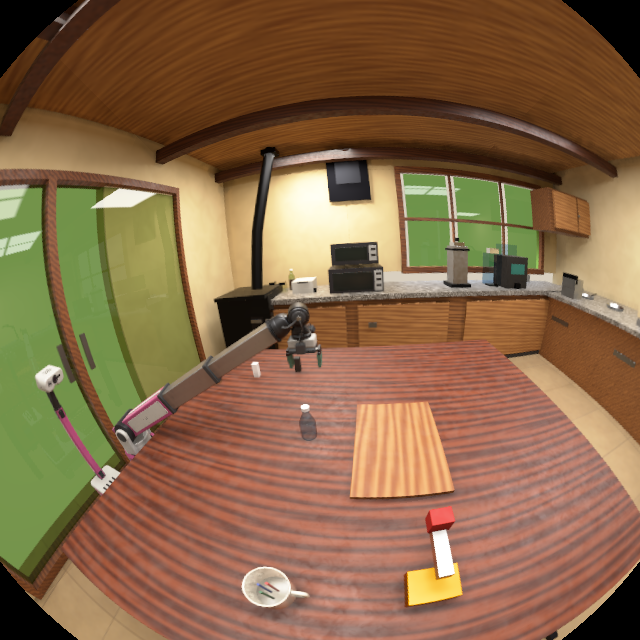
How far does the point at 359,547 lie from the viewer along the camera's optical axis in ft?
1.452

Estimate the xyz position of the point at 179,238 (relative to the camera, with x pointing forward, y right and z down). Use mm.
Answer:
(2435, -1677, -973)

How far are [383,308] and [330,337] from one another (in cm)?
74.0

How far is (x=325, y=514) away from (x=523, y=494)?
660mm

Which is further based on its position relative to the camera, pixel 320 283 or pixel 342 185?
pixel 320 283

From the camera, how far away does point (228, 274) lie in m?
3.806

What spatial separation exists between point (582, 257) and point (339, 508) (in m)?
5.072

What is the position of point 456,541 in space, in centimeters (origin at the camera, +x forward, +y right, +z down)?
(38.6, 37.6, 61.0)

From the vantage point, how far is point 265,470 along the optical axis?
29.45 inches

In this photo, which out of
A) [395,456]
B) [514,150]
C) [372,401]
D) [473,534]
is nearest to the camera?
[473,534]

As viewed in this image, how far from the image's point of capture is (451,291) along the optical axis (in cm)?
258.9

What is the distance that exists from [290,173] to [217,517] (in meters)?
4.036

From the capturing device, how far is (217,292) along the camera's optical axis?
345.6cm

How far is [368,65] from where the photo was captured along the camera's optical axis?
3.722ft

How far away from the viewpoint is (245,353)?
2.610 feet

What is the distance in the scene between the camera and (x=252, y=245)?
2.981 metres

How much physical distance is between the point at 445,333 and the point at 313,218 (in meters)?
2.529

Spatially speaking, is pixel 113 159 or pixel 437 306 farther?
pixel 437 306

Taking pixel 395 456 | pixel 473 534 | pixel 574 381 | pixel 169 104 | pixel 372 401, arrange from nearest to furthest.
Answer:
pixel 473 534, pixel 395 456, pixel 372 401, pixel 169 104, pixel 574 381

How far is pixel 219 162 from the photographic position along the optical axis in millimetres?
2977

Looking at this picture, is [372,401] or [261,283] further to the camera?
[261,283]

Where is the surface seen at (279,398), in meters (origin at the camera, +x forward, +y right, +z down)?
(1.199, -0.210, 0.408)

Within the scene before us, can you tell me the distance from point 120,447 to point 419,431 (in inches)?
90.10
